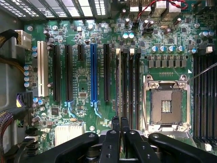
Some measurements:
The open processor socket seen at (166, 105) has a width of 3 inches.
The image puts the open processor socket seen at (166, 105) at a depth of 8 inches.
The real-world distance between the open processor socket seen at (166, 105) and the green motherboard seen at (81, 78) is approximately 6 inches.
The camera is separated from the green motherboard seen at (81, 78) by 9 inches.
